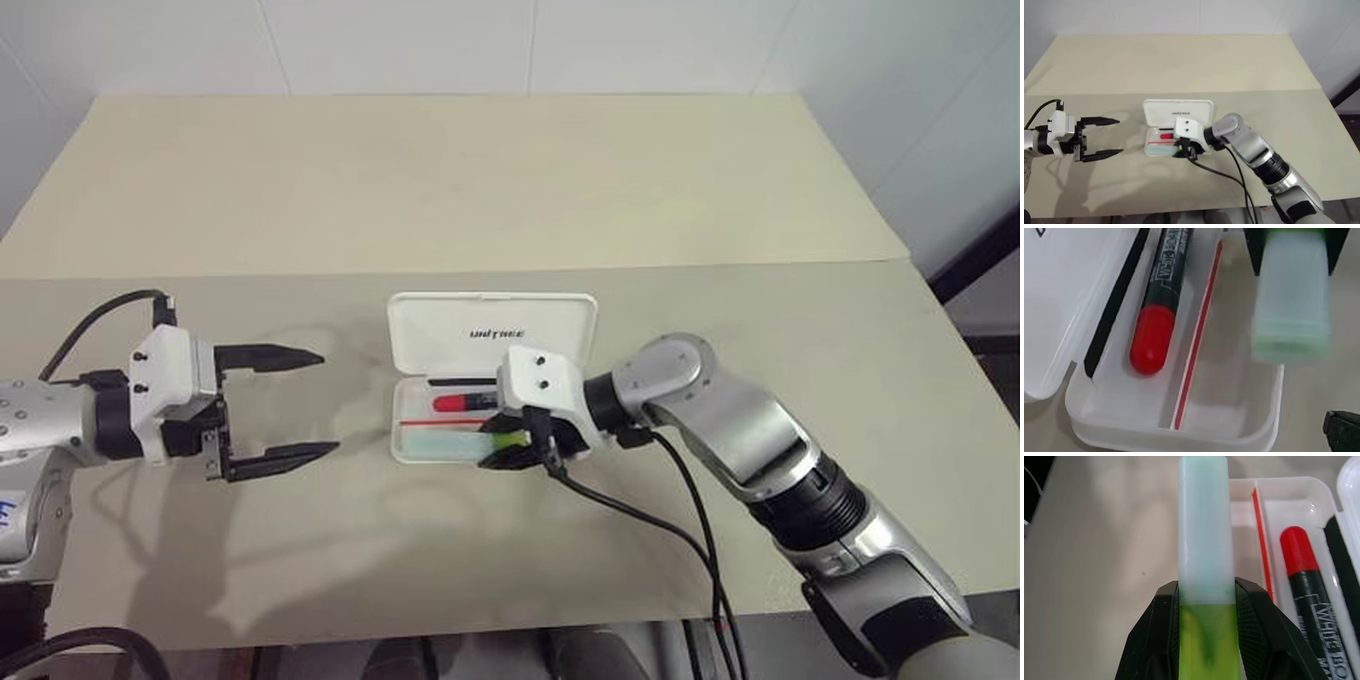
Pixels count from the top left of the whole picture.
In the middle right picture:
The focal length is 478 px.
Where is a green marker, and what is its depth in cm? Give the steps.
Pixel: (1292, 285)
Endpoints: (1258, 283), (1329, 283)
Apparent size = 1329 - 1258 = 71 px
True size ≈ 2.4 cm
Depth = focal length * true size / apparent size = 478 * 2.4 / 71 = 16.2 cm
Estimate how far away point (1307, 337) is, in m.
0.152
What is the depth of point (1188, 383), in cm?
21.0
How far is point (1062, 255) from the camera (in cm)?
20.3
